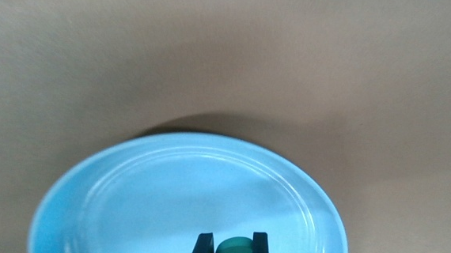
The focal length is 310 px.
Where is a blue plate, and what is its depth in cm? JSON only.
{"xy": [127, 213], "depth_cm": 19.4}
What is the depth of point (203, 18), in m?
0.154
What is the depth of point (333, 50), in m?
0.164
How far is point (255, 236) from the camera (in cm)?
15.2
